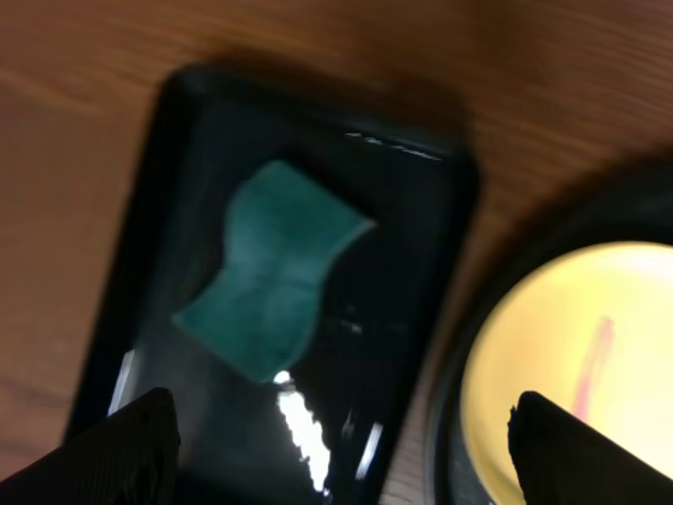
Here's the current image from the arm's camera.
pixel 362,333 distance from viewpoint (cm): 28.8
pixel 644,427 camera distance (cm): 26.5
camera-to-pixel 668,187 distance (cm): 25.9
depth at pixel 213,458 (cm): 30.0
